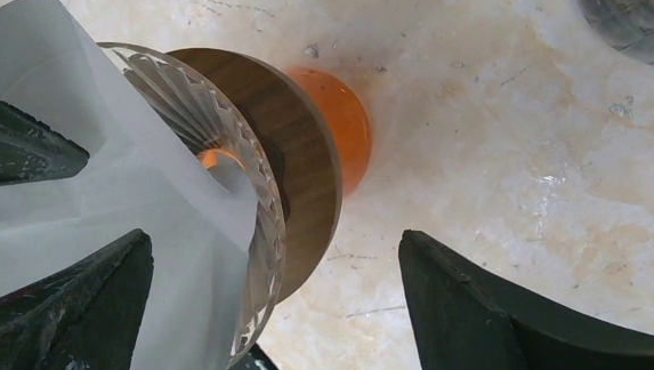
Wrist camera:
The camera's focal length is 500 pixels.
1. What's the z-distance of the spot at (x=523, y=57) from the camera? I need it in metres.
Approx. 0.275 metres.
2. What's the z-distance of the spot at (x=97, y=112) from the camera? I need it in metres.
Approx. 0.127 metres.
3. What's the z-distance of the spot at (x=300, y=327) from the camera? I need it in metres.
Approx. 0.337 metres.
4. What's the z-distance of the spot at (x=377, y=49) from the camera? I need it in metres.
Approx. 0.290 metres.
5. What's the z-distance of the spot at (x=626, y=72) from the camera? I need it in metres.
Approx. 0.266 metres.
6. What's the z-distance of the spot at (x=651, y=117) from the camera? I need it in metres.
Approx. 0.268 metres.
